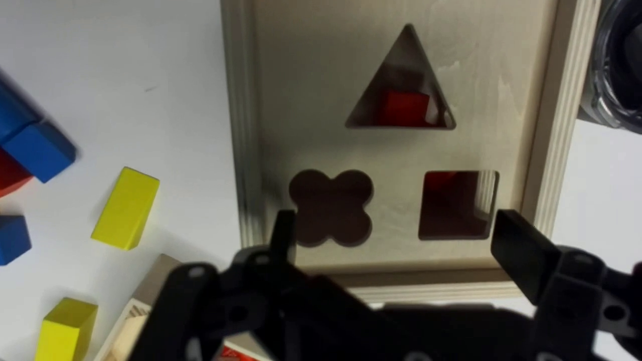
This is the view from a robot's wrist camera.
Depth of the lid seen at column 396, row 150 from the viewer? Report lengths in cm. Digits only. 15.4
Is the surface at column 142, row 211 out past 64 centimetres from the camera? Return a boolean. False
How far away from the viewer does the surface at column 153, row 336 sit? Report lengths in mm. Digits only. 84
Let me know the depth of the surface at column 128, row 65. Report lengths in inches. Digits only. 10.3
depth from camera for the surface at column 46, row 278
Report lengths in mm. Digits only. 309
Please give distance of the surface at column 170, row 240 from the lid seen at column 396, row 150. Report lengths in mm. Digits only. 227
